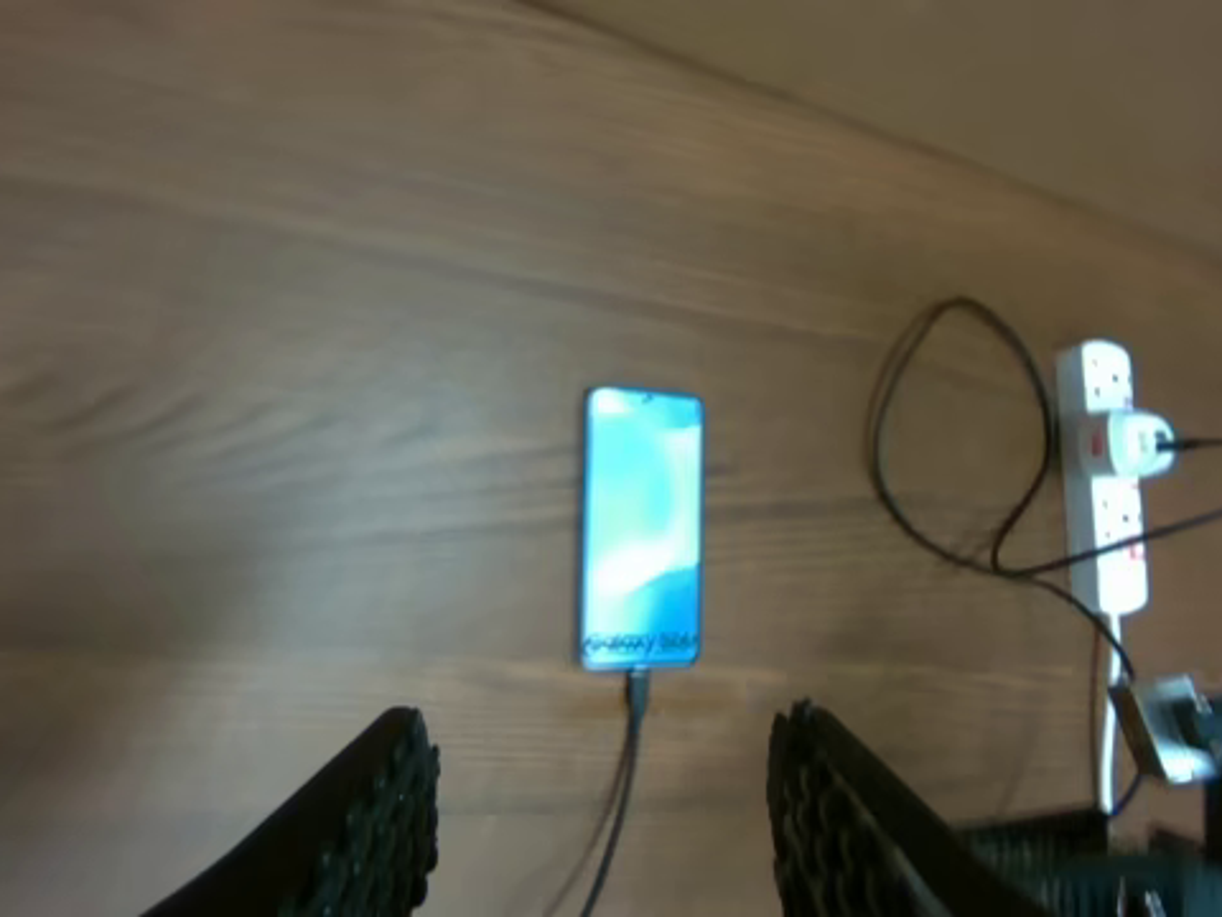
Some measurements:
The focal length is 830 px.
Compute the depth of the phone in camera coordinates. Answer in cm. No need to be exact. Write numbers in words.
=> forty-eight centimetres
Need the phone's length. Answer in cm. No need to be exact. Write numbers in words.
=> sixteen centimetres
What is the Euclidean distance between the phone seen at (642, 436) and the socket seen at (1095, 365)? Answer in cm. No need to be exact. Write numbers in words.
=> thirty-nine centimetres
